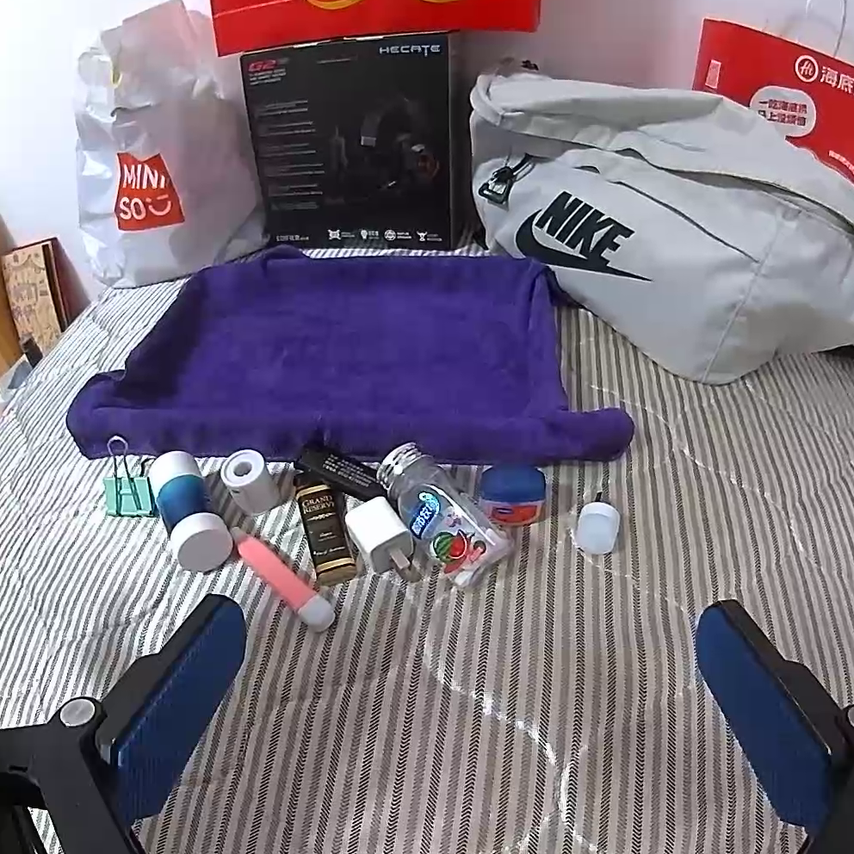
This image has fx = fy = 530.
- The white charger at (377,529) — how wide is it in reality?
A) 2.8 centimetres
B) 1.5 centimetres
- A
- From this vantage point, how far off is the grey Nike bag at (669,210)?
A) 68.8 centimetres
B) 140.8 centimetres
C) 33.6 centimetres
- C
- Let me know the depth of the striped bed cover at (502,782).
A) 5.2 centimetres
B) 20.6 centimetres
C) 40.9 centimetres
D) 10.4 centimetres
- B
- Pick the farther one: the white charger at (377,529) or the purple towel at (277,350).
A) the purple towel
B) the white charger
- A
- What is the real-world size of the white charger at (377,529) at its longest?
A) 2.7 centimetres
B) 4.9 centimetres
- B
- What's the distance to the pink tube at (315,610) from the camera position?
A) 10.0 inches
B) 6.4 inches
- A
